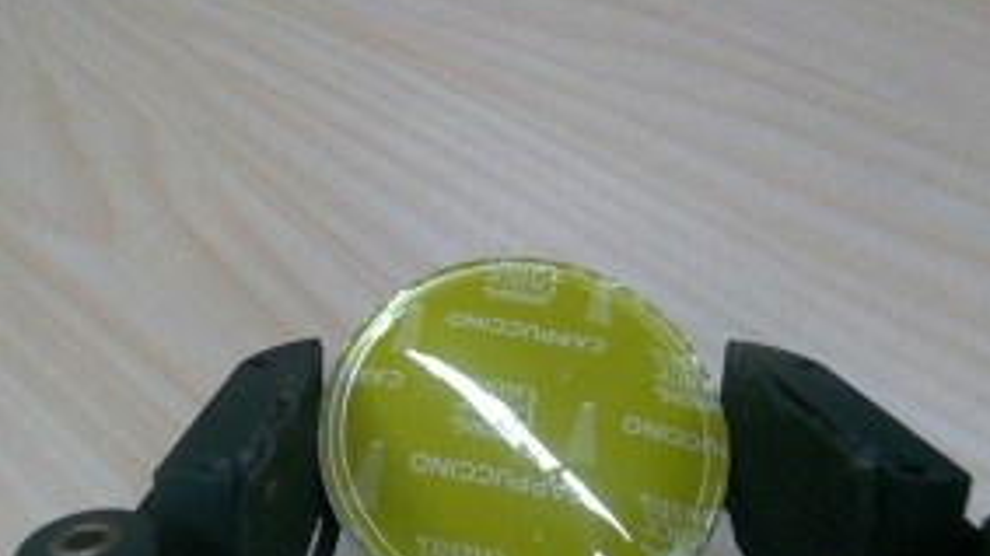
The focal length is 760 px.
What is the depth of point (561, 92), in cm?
18.0
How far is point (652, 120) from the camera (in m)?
0.173
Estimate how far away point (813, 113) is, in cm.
16.9
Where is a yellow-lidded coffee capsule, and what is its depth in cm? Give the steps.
Location: (522, 428)
Opposite edges: (323, 447), (725, 447)
Size in the image = 725 - 323 = 402 px
Physical size ~ 4.8 cm
Depth = focal length * physical size / size in the image = 760 * 4.8 / 402 = 9.1 cm
